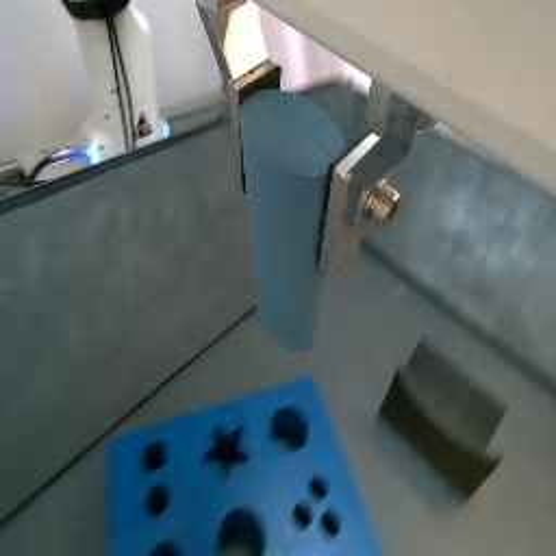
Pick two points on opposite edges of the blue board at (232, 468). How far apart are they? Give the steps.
True size ≈ 23.3 cm
Opposite edges: (109, 468), (346, 468)
Size in the image = 346 − 109 = 237 px
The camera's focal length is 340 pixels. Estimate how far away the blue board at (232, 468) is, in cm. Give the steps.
Distance = focal length × true size ÷ size in the image = 340 × 23.3 ÷ 237 = 33.4 cm
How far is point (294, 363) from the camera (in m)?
0.480
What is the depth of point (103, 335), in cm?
39.4
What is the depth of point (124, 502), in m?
0.307
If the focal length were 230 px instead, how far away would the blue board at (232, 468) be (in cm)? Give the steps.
Distance = focal length × true size ÷ size in the image = 230 × 23.3 ÷ 237 = 22.6 cm
